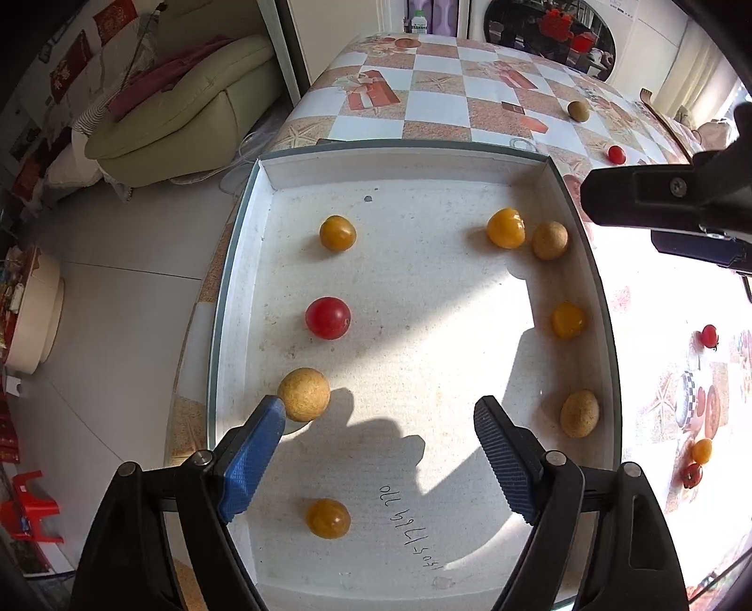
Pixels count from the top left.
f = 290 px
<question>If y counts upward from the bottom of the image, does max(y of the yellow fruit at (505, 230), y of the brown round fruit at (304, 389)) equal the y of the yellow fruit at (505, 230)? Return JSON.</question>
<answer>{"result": "yes"}</answer>
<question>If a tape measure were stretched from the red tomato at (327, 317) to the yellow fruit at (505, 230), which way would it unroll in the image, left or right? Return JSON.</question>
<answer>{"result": "right"}</answer>
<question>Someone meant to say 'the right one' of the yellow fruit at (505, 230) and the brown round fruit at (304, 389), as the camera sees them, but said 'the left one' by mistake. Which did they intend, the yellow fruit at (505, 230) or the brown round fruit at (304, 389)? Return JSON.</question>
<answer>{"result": "the yellow fruit"}</answer>
